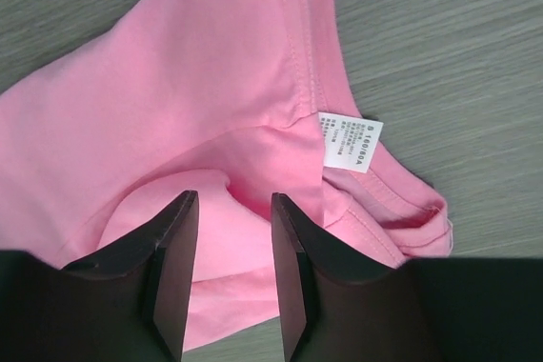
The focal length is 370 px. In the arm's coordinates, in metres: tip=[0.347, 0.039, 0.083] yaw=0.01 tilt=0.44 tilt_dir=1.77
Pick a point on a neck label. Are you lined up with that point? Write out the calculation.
Neck label: pixel (349, 141)
Where the gripper would land: (243, 144)
Gap right in the image ≈ 0.056 m
Gap up in the image ≈ 0.001 m
Image right, in the arm's axes = (cos(yaw), sin(yaw)) = (cos(0.01), sin(0.01)) = (1.000, 0.010)
Image up, in the arm's axes = (-sin(yaw), cos(yaw)) = (-0.010, 1.000)
Move = gap right * image right + gap up * image up = 0.056 * (1.000, 0.010) + 0.001 * (-0.010, 1.000) = (0.056, 0.002) m
Target = tip + move = (0.347, 0.039) + (0.056, 0.002) = (0.403, 0.041) m
Length of the move = sqrt(0.056^2 + 0.002^2) = 0.056 m
Lined up (within 0.02 m)? 0.056 >= 0.02, so no
